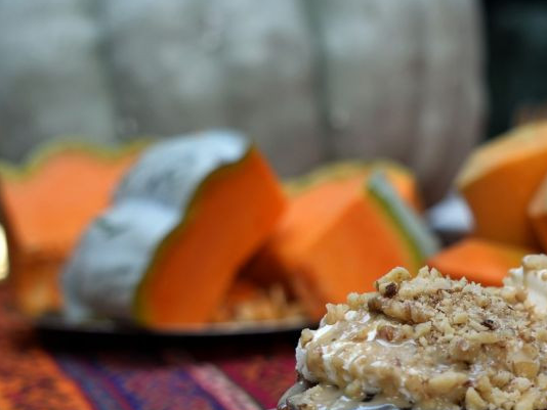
The distance from the pumpkin wedge near 175,233 to the spot at pixel 487,370 is 29.4 centimeters.
Of the pumpkin wedge near 175,233 and the pumpkin dessert, the more remote from the camera is the pumpkin wedge.
The z-distance from the camera to the spot at pixel 484,383 is 55.1 centimeters.
The depth of the spot at pixel 487,370 is 55.8 centimeters.
The z-distance from the camera to the spot at pixel 181,30 is 111.3 centimeters.
The z-distance from the camera to the spot at pixel 341,360 is 56.4 centimeters.
distance from the spot at pixel 484,383 to the pumpkin dessert near 460,389 is roughly 0.8 centimeters
